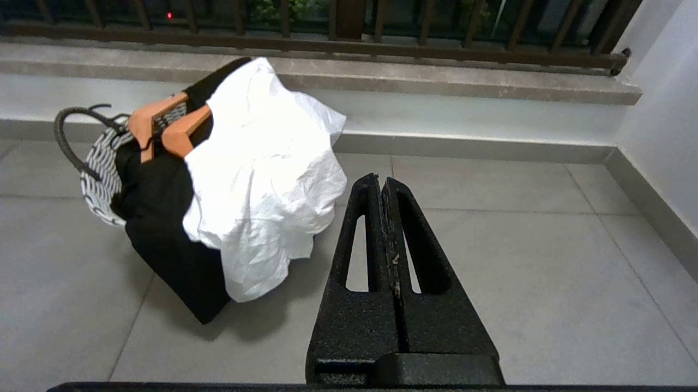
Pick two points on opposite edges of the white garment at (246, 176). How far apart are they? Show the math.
Physical size ~ 25.0 cm
Endpoints: (200, 143), (321, 231)
Size in the image = sqrt((321 - 200)**2 + (231 - 143)**2) = 150 px
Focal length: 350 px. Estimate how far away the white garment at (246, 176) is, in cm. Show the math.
Distance from the camera = focal length * physical size / size in the image = 350 * 25.0 / 150 = 58.3 cm
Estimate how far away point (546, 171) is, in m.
1.144
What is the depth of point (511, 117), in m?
1.071
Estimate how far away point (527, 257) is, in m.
0.912
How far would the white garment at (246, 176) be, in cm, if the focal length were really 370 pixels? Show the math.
Distance from the camera = focal length * physical size / size in the image = 370 * 25.0 / 150 = 61.7 cm
